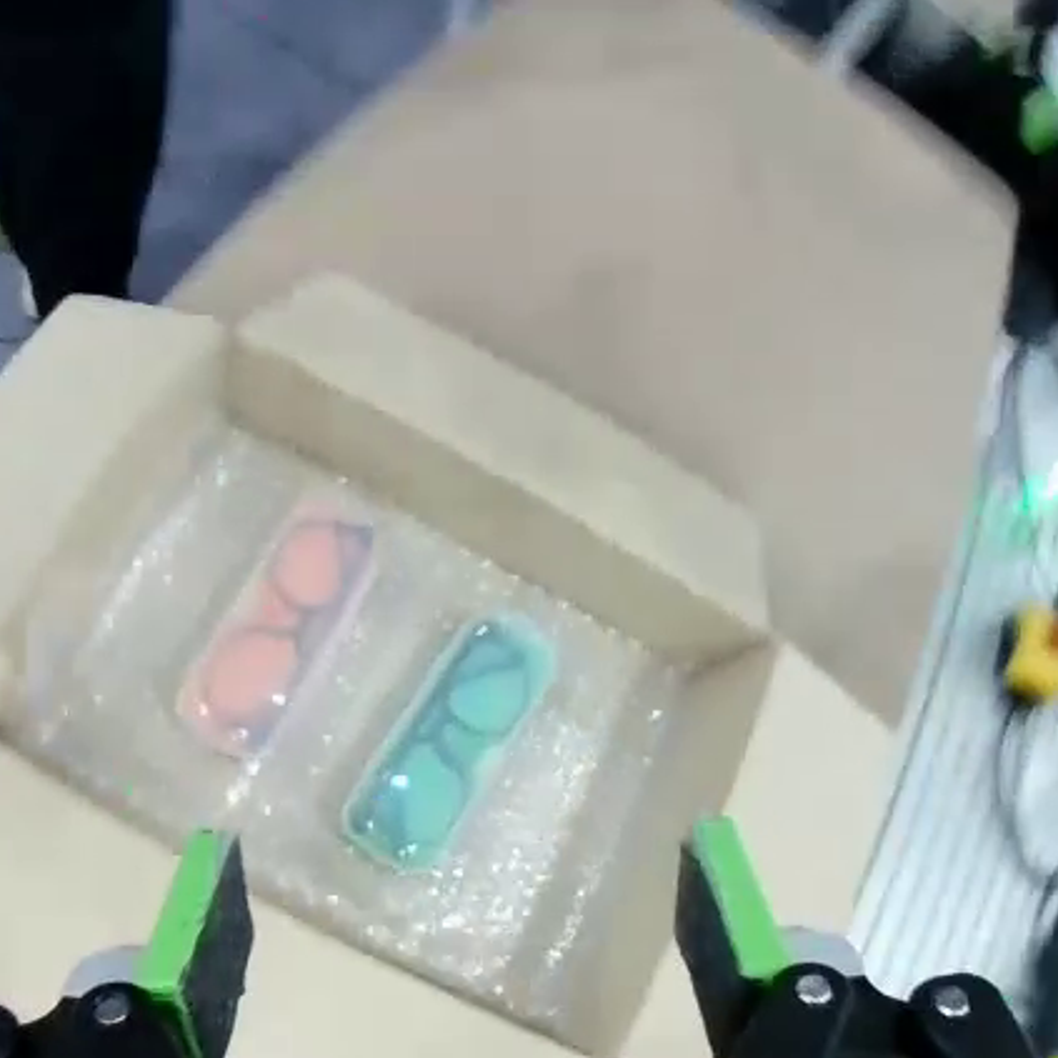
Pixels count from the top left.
Estimate the mint green case's real width, not how big it looks in the image. (Unit: centimetres)
5 cm or so.
How much distance separates the camera from the mint green case? (Unit: centimetres)
The depth is 51 cm.
What does the mint green case measure lengthwise? (Unit: centimetres)
It comes to about 16 cm.
